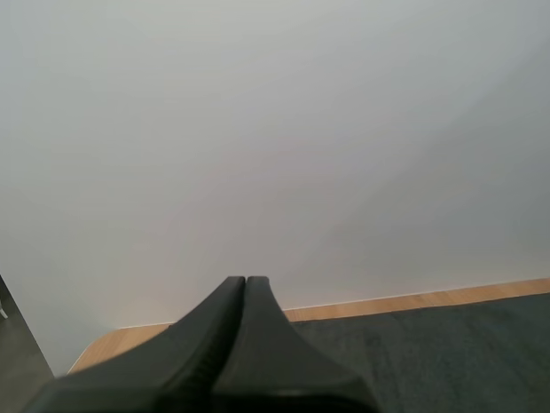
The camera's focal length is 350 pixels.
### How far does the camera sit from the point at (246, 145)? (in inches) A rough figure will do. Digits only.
19

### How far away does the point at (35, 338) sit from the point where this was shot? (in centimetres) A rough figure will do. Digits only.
61

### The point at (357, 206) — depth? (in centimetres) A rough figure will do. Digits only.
51

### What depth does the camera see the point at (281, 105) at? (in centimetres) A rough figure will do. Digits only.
46

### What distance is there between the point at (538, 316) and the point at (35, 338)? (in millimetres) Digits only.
810

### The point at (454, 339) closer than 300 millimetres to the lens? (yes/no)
no

